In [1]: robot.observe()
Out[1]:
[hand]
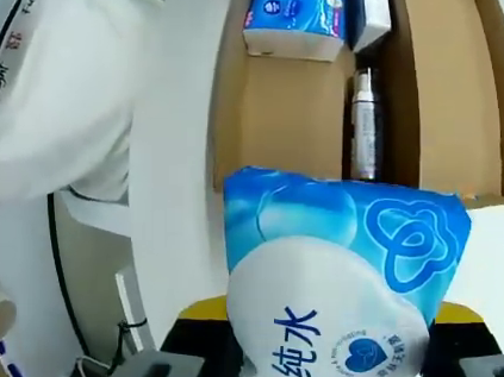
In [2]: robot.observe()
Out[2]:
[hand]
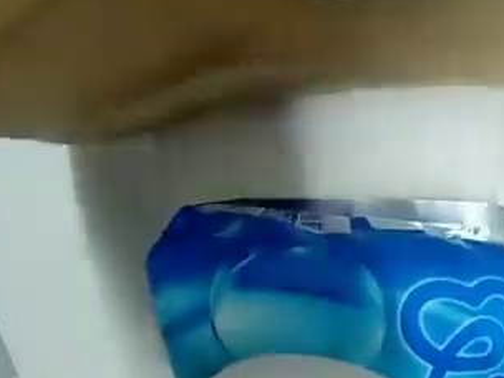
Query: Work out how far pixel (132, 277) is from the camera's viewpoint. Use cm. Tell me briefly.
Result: Close to 13.8 cm.
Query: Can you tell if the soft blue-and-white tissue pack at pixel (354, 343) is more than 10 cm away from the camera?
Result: no
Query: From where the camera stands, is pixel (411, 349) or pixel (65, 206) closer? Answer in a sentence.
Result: Pixel (411, 349) is closer to the camera.
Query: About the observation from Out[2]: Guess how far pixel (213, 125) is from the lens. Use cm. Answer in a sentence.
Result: It's roughly 12.5 cm from the lens.
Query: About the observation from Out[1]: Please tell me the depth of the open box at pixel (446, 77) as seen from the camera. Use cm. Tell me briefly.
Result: Approximately 15.8 cm.
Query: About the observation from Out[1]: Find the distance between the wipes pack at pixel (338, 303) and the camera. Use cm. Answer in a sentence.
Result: The camera is 6.1 cm from the wipes pack at pixel (338, 303).
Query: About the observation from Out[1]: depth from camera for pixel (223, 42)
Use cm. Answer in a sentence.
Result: Pixel (223, 42) sits about 26.6 cm away.
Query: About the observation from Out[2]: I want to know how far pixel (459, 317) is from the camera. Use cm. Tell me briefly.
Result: 5.1 cm.
